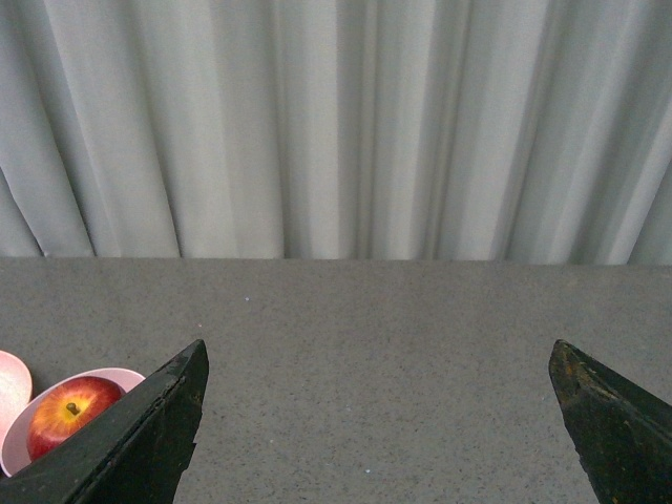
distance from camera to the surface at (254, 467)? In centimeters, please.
38.2
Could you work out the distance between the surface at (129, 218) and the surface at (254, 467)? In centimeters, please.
45.1
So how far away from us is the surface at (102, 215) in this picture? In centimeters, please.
66.7
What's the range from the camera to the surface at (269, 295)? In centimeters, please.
61.3
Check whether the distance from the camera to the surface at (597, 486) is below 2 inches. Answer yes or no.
No.
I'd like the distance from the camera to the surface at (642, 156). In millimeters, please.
614
